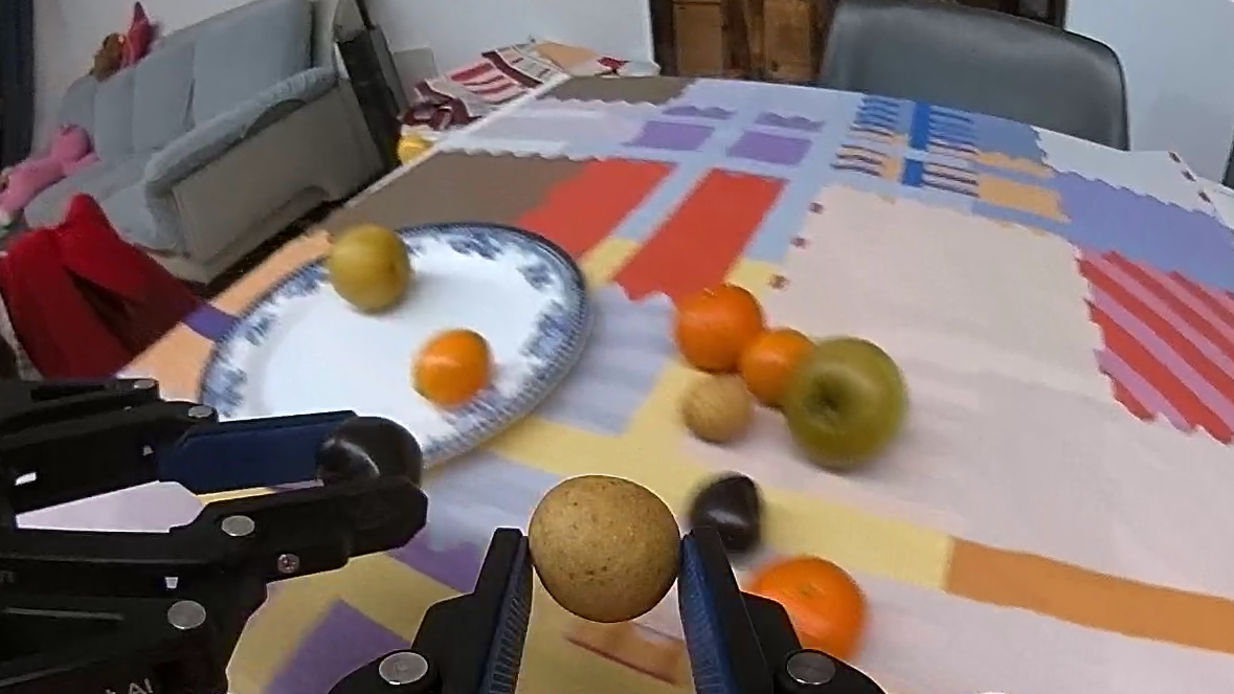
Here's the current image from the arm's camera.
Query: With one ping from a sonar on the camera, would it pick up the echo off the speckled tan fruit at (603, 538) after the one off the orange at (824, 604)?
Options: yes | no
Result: no
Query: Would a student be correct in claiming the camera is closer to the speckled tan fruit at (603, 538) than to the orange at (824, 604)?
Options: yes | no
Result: yes
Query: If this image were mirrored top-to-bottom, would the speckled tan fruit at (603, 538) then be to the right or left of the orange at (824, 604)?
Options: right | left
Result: left
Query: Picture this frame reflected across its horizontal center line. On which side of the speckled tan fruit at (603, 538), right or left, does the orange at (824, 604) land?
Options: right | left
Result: right
